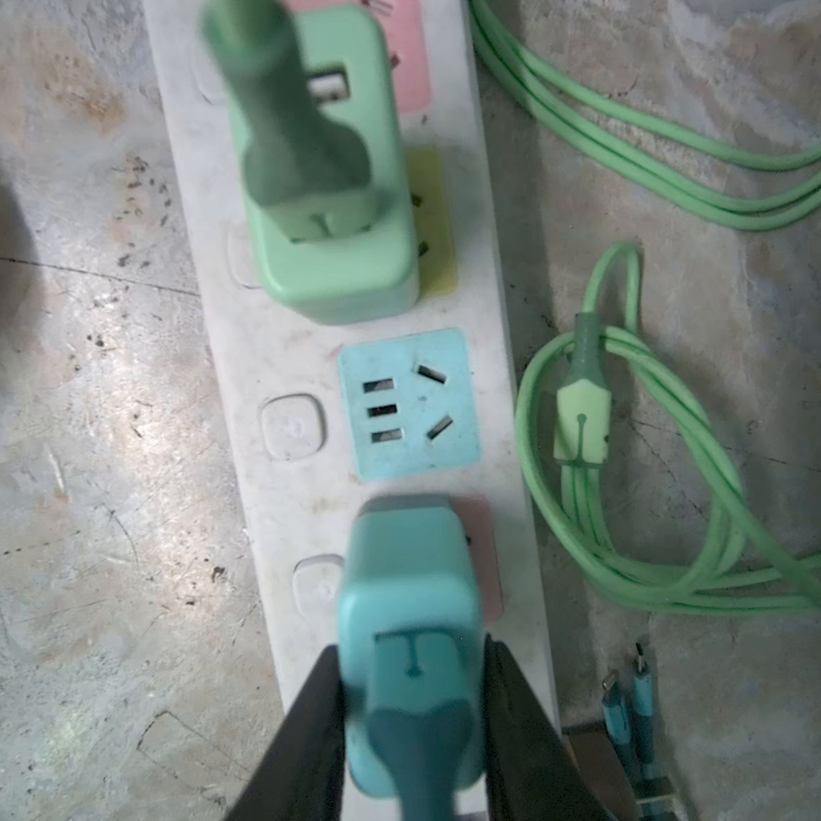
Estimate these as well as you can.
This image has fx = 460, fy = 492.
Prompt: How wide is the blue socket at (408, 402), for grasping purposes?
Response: roughly 0.033 m

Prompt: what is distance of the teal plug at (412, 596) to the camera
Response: roughly 0.079 m

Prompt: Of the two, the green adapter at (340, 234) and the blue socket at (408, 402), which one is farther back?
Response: the blue socket

